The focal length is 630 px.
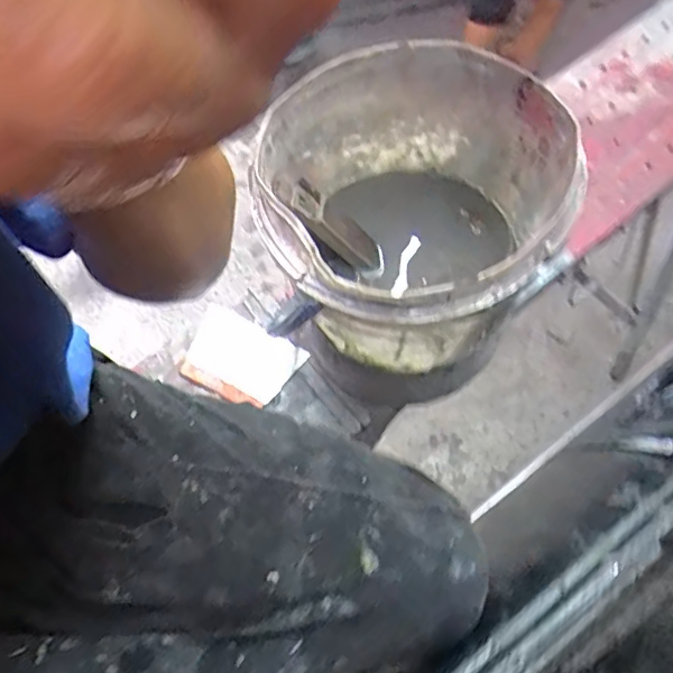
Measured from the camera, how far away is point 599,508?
0.525 m

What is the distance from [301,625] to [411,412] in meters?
1.300

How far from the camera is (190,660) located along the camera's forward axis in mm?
419

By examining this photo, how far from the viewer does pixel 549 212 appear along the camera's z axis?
610 mm

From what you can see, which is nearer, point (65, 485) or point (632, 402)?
point (65, 485)

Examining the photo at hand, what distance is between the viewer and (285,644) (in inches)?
16.83

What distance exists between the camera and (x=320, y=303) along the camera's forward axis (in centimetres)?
51.2

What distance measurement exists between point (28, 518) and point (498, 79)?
1.758 ft

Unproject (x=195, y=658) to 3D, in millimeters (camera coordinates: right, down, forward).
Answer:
(-94, 216, 420)

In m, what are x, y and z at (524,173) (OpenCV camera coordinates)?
(0.188, -0.163, 0.627)

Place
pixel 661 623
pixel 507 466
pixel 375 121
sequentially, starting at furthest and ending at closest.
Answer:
1. pixel 507 466
2. pixel 375 121
3. pixel 661 623

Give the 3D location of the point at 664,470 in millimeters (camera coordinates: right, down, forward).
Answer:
(276, 113, 527)

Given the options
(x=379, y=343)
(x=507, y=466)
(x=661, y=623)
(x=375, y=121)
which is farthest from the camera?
(x=507, y=466)

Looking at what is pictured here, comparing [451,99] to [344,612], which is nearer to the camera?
[344,612]

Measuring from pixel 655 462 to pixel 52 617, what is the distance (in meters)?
0.498

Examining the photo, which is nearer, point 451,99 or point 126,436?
point 126,436

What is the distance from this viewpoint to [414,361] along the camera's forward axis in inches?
24.24

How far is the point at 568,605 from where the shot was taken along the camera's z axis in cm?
46.7

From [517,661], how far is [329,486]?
18.3cm

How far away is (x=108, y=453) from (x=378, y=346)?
0.859 ft

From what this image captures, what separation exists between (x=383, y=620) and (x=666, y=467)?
0.279 meters

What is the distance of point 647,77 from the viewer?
2.763 ft

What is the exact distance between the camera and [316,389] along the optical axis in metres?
0.776
